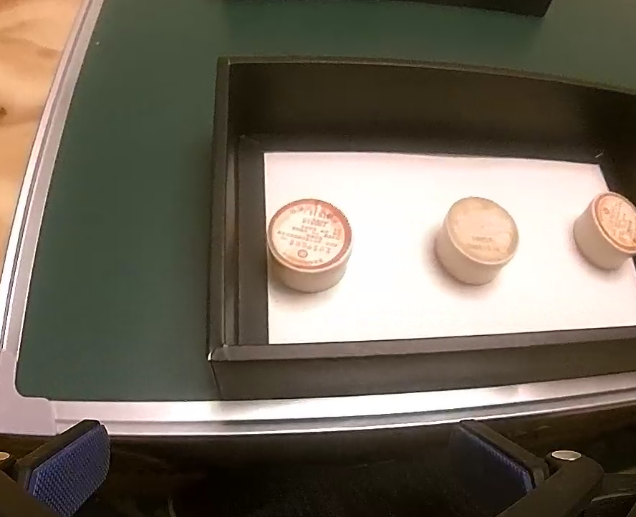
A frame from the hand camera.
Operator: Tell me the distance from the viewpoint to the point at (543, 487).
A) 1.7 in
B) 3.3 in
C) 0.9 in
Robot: B
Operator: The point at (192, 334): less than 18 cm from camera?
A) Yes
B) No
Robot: B
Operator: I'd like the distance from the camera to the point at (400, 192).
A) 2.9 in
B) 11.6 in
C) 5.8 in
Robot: B
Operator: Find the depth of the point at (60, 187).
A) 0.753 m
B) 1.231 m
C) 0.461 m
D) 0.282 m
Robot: D
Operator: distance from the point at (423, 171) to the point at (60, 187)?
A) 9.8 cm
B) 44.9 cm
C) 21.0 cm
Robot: C
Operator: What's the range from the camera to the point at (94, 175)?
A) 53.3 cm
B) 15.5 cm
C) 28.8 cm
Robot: C
